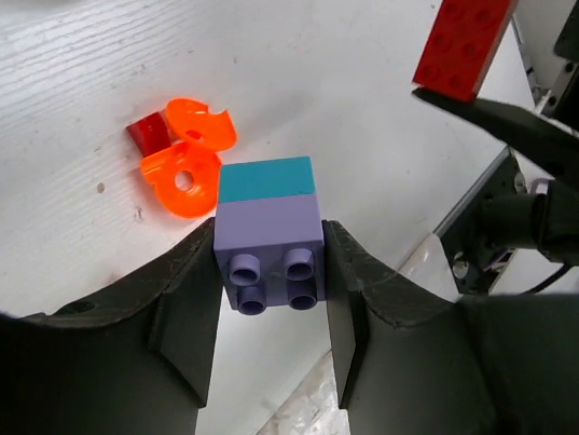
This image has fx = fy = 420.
Prompt: the lilac brick broader than 20 mm
(Y/N)
Response: Y.

